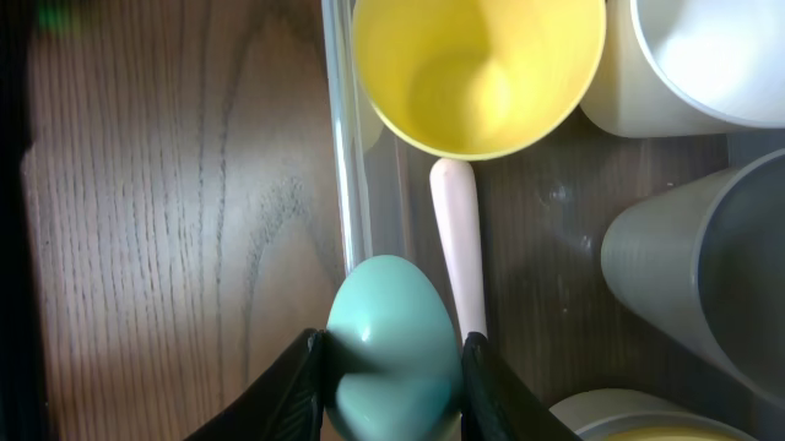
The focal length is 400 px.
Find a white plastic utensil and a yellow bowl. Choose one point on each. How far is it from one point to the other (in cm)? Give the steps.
White plastic utensil: at (454, 188), depth ≈ 19.4 cm
Yellow bowl: at (478, 66), depth ≈ 19.5 cm
Gap in the image plane ≈ 6.1 cm
Depth gap = 19.5 − 19.4 = 0.1 cm
Straight-line distance = √(gap in the image plane² + depth gap²) = √(6.1² + 0.1²) = 6.1 cm
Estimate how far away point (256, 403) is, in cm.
6.6
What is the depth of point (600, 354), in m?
0.20
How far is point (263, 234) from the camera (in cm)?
22.0
